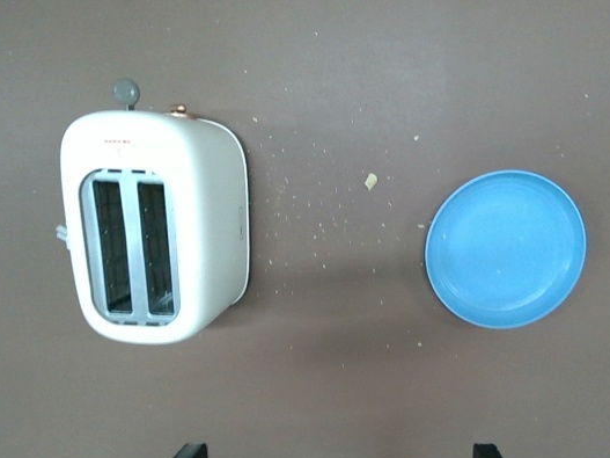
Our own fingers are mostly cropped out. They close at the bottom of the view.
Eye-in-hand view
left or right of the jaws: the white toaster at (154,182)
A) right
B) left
B
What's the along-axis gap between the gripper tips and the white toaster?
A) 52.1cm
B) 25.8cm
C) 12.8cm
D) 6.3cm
B
